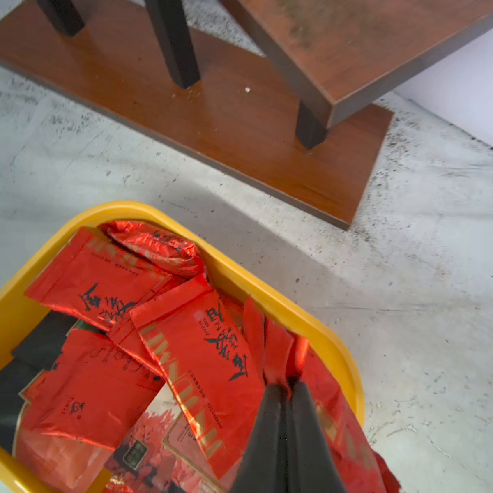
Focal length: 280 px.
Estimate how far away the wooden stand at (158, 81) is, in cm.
32.7
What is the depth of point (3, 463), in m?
0.155
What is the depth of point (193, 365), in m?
0.175
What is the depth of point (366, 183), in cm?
28.8
